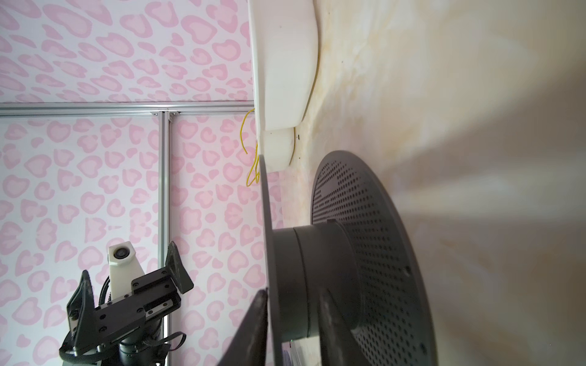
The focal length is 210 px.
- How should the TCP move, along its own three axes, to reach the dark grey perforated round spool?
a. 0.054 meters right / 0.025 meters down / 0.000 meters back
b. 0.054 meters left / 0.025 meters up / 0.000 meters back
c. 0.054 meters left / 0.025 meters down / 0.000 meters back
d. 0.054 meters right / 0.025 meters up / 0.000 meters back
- a
